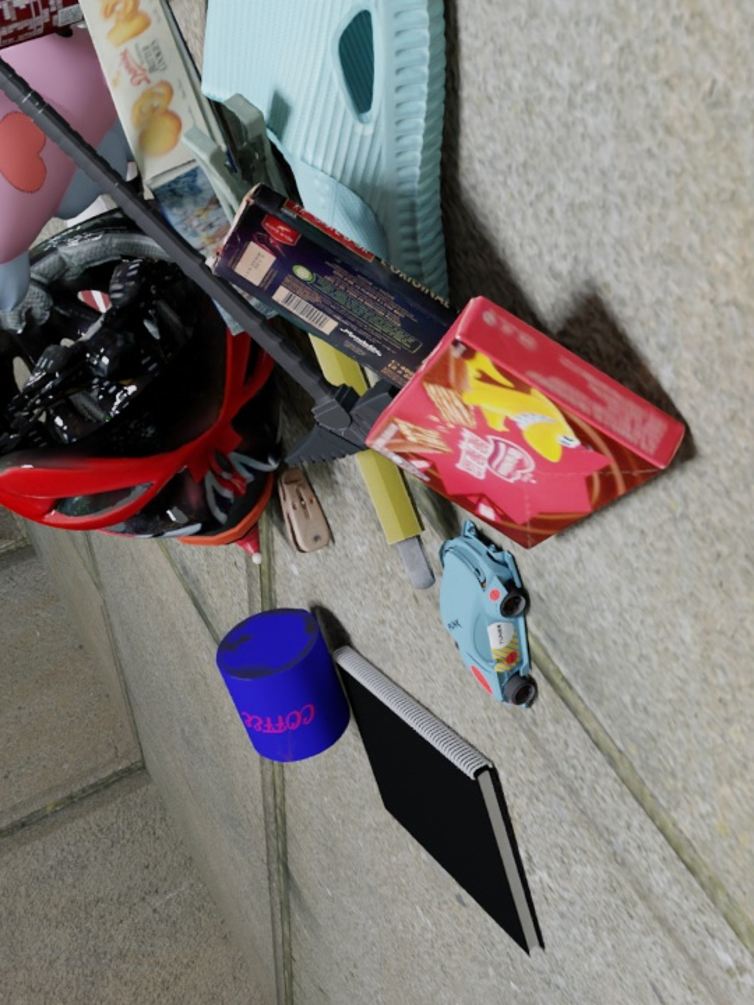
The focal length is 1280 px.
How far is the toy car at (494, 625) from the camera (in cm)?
66.4
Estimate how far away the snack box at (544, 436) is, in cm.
50.7
